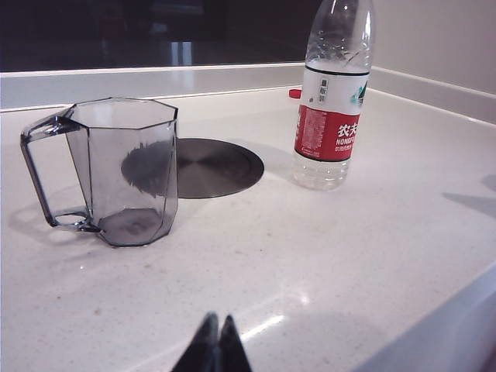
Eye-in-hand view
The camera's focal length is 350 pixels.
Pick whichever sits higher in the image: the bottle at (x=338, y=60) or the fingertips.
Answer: The bottle at (x=338, y=60).
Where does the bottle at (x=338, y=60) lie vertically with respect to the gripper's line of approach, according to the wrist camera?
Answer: Up 2.4 centimeters.
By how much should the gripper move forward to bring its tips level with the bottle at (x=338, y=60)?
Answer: About 28.0 centimeters.
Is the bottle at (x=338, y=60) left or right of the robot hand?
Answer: Right.
